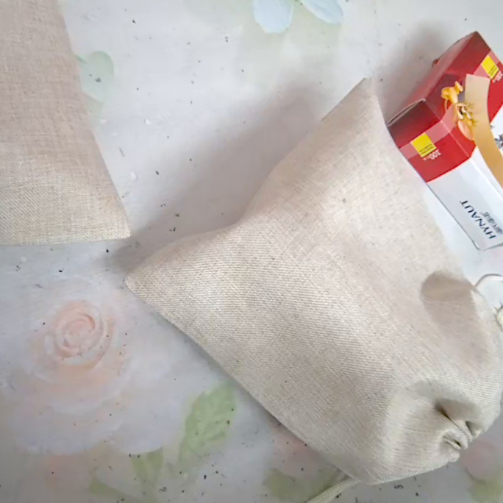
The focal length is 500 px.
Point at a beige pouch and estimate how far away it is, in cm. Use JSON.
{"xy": [326, 300], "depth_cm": 26.1}
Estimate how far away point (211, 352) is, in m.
0.287
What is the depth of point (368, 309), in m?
0.260
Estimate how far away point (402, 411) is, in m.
0.268
